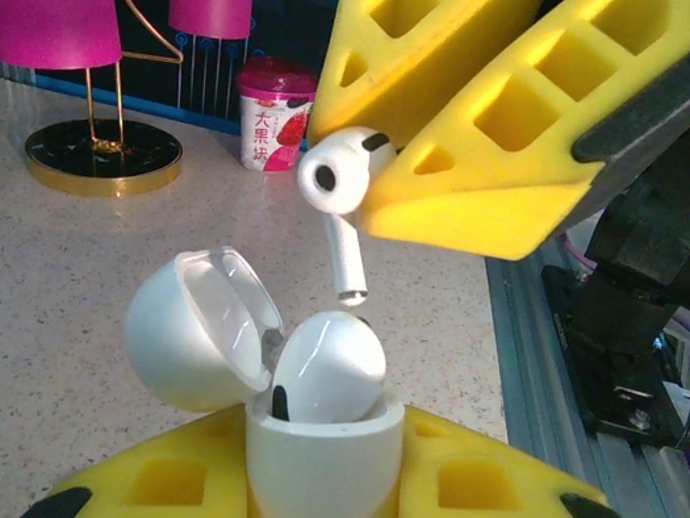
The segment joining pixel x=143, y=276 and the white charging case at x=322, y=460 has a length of 15 inches.
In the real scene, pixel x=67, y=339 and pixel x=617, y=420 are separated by 15 inches, point to point.
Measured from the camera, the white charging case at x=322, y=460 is 2 inches away.
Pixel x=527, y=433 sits 14 inches from the camera.
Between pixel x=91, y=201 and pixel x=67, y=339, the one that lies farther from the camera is pixel x=91, y=201.
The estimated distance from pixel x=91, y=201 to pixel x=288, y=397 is 18 inches.
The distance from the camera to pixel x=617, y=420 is 14 inches.
